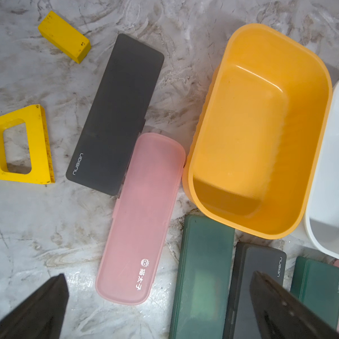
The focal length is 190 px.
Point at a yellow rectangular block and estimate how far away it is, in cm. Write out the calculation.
Pixel: (64, 37)
Edge pixels: (57, 47), (73, 27)
Span in pixels = sqrt((73 - 57)^2 + (47 - 27)^2) = 26 px
True span: about 3.4 cm
Distance = focal length * true span / span in pixels = 190 * 3.4 / 26 = 24.8 cm
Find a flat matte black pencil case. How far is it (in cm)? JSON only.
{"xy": [116, 115], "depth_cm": 24.9}
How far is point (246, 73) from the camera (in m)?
0.31
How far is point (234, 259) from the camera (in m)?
0.29
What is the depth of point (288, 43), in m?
0.25
